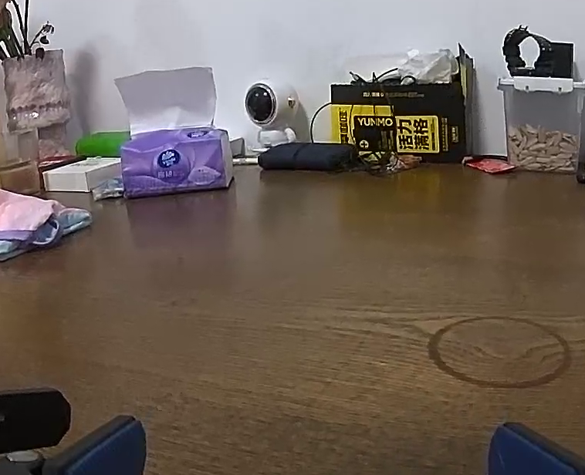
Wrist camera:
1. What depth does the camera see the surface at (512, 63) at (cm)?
70.1 cm
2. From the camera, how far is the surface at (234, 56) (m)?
0.934 m
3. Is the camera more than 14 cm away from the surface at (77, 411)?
yes
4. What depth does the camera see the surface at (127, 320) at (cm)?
36.6 cm
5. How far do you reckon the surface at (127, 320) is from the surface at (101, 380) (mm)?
76 mm
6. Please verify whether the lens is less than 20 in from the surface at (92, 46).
no
